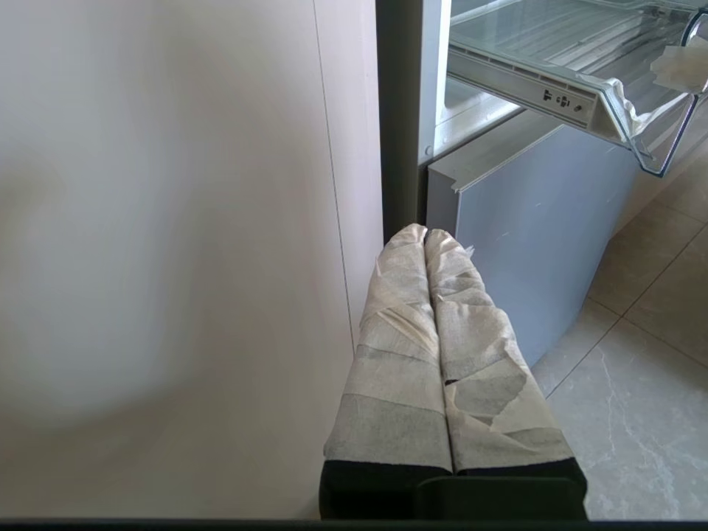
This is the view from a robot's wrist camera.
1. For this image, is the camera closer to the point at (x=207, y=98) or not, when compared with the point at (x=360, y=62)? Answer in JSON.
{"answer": true}
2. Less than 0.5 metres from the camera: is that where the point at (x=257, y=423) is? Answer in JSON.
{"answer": false}
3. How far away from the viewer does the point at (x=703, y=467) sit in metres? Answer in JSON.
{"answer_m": 1.058}
